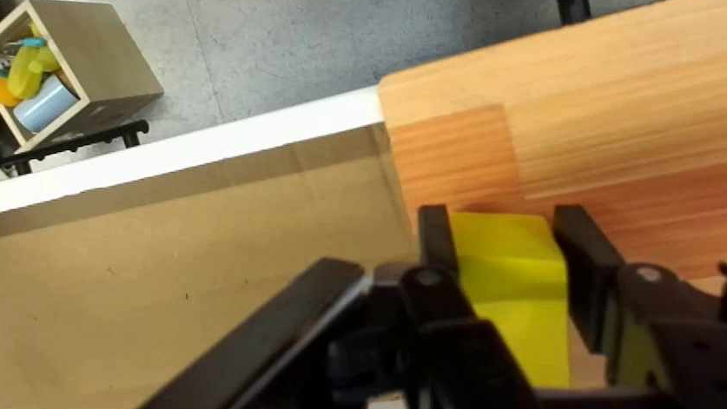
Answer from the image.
The spot at 538,142 is how far from the block near 513,273?
a: 8.0 centimeters
b: 3.0 centimeters
c: 4.9 centimeters
d: 13.1 centimeters
c: 4.9 centimeters
Would you say the spot at 517,52 or the block near 513,273 is farther from the camera?
a: the spot at 517,52
b: the block near 513,273
a: the spot at 517,52
What is the direct line distance between the spot at 660,146 and the spot at 180,197?
a: 41.0 centimeters
b: 8.7 centimeters
c: 24.5 centimeters
d: 14.6 centimeters
c: 24.5 centimeters
